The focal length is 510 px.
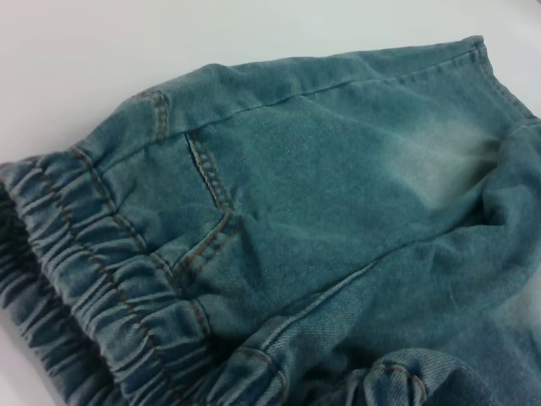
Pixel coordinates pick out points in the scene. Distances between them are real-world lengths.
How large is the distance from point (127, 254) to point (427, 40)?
42.5 cm

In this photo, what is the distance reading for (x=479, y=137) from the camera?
45.0cm

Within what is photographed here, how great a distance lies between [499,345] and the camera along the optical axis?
0.30 m

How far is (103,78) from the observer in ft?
1.02

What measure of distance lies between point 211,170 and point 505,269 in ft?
0.59

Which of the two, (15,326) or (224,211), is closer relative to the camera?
(15,326)

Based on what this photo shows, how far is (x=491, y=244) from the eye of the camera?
0.30 meters

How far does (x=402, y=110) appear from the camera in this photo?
41.9cm

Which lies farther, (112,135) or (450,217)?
(450,217)

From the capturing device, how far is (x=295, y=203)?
0.31 meters

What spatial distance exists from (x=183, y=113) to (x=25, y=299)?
0.431 ft

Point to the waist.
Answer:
(92,288)

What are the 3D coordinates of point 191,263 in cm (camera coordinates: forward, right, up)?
(23.9, -3.4, -2.7)

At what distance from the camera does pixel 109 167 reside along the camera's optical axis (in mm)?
237

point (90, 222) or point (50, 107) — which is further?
point (50, 107)

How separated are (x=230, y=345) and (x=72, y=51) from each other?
20.2 cm

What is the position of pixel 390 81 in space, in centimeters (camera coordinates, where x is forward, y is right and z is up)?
(43.4, 10.5, 10.4)

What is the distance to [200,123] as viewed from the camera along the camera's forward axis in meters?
0.30
